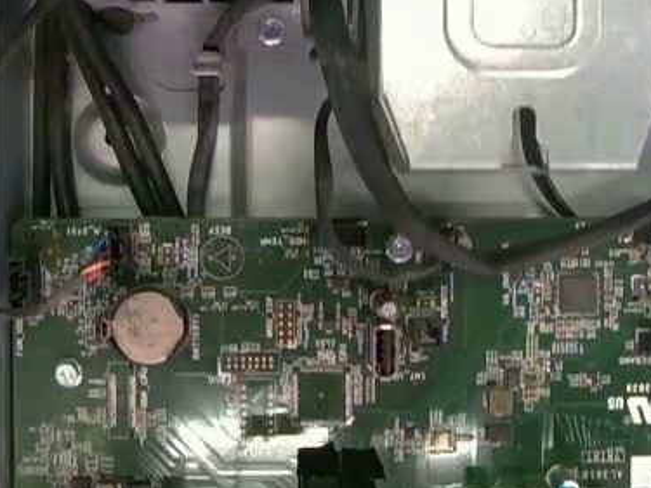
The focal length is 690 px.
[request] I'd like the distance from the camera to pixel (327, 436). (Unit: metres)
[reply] 0.201 metres
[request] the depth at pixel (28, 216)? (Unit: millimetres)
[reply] 203 millimetres
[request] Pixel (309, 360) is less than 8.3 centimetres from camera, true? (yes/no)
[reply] no
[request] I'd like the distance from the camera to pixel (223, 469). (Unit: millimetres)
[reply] 200 millimetres
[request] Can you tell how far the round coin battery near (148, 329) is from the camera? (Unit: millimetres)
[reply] 191 millimetres
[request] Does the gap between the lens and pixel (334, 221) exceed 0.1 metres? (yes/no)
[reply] yes
